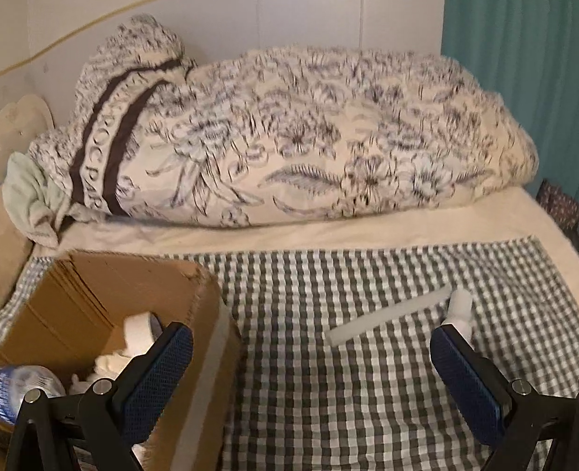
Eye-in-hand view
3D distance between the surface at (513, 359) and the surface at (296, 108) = 53.8 centimeters
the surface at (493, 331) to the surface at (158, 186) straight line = 56.0 centimeters
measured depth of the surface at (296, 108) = 50.1 centimeters
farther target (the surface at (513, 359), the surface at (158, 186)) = the surface at (158, 186)
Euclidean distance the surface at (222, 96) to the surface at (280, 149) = 17.6 centimeters
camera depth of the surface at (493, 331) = 30.7 centimeters
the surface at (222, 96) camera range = 50.6 centimeters
